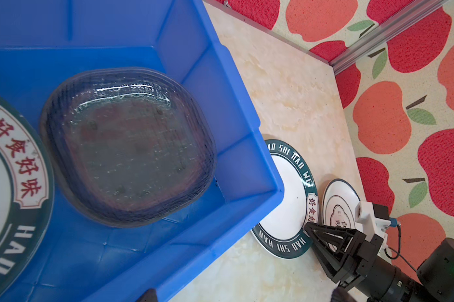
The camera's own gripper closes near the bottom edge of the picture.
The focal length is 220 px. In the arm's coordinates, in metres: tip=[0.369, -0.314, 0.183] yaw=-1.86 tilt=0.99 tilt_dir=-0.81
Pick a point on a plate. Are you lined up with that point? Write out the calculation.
Plate: pixel (279, 233)
Going straight down, the gripper lands at: (179, 284)
Error right in the picture ≈ 0.195 m
Error up in the picture ≈ 0.049 m
Picture right, in the arm's axes = (cos(yaw), sin(yaw)) = (cos(-1.86), sin(-1.86)) = (-0.285, -0.958)
Picture up, in the arm's axes = (-sin(yaw), cos(yaw)) = (0.958, -0.285)
Move = error right × picture right + error up × picture up = 0.195 × (-0.285, -0.958) + 0.049 × (0.958, -0.285) = (-0.009, -0.201) m
New position = tip + move = (0.369, -0.314) + (-0.009, -0.201) = (0.360, -0.515) m
Length of the move = √((-0.009)² + (-0.201)²) = 0.201 m
Lined up (within 0.02 m)? 0.201 ≥ 0.02, so no
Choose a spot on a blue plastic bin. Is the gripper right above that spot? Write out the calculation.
Blue plastic bin: pixel (21, 35)
Going straight down, the gripper lands at: (179, 284)
Error right in the picture ≈ -0.131 m
Error up in the picture ≈ 0.185 m
Picture right, in the arm's axes = (cos(yaw), sin(yaw)) = (cos(-1.86), sin(-1.86)) = (-0.285, -0.958)
Picture up, in the arm's axes = (-sin(yaw), cos(yaw)) = (0.958, -0.285)
Move = error right × picture right + error up × picture up = -0.131 × (-0.285, -0.958) + 0.185 × (0.958, -0.285) = (0.215, 0.073) m
New position = tip + move = (0.369, -0.314) + (0.215, 0.073) = (0.584, -0.241) m
Length of the move = √(0.215² + 0.073²) = 0.227 m
Lined up (within 0.02 m)? 0.227 ≥ 0.02, so no
